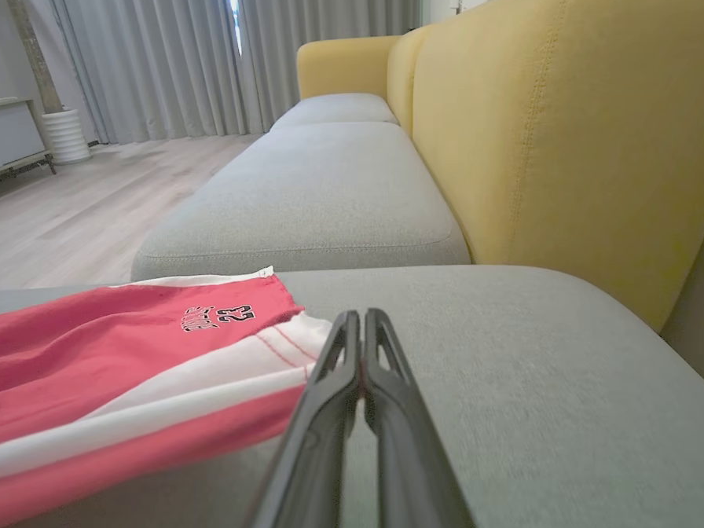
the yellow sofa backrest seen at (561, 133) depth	0.471 metres.
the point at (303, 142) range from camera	1.123 metres.
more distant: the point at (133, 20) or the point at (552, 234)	The point at (133, 20).
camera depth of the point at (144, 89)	3.443 metres.
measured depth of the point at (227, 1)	3.160 metres.
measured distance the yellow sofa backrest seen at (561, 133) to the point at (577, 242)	0.148 metres.
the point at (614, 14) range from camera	0.422 metres.
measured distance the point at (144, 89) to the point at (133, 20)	0.508 metres.
